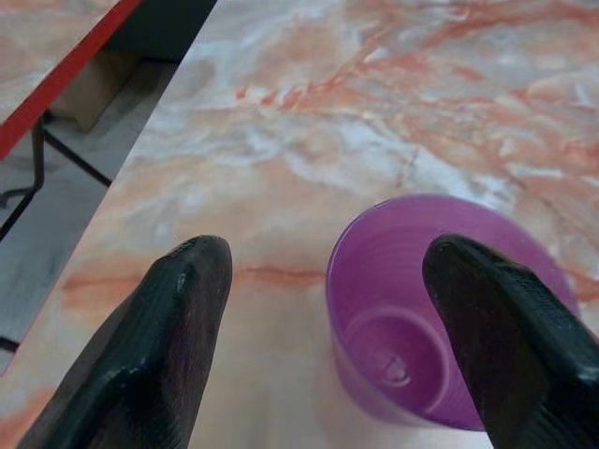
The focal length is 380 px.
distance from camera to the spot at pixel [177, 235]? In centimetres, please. 22.1 cm
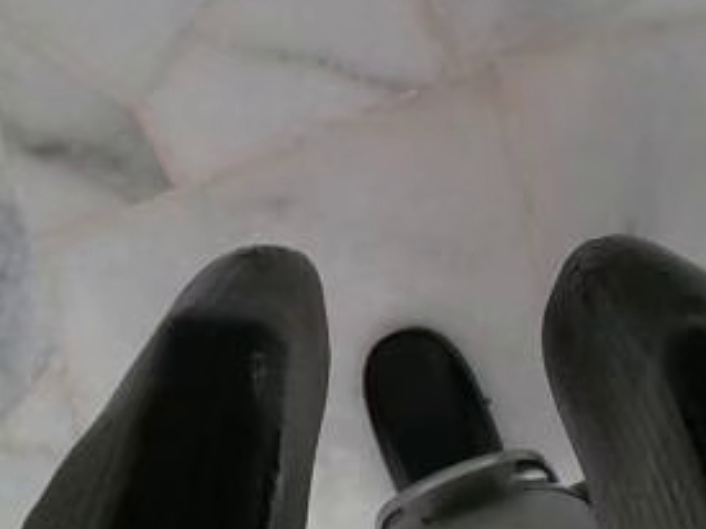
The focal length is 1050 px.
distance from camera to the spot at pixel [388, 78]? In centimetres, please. 67.0 cm
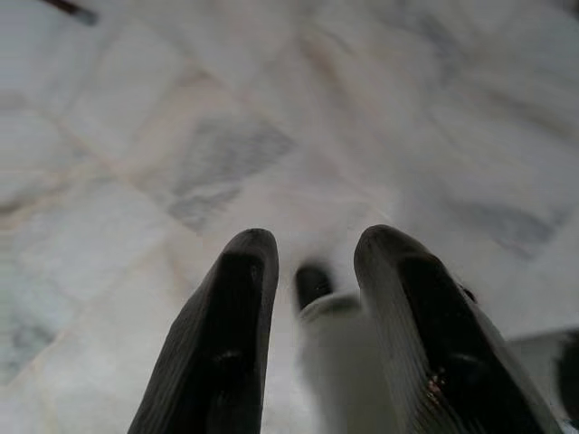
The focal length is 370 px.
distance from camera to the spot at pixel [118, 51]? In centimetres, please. 81.1 cm
